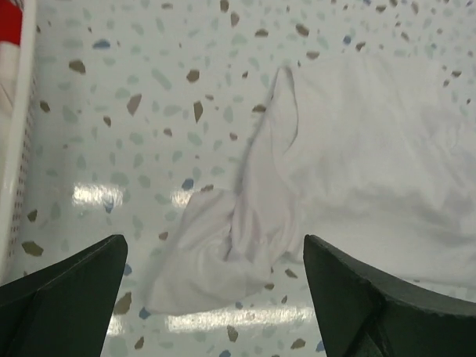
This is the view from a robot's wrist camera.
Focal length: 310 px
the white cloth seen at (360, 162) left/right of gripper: Right
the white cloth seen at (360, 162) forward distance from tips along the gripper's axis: 22.2 centimetres
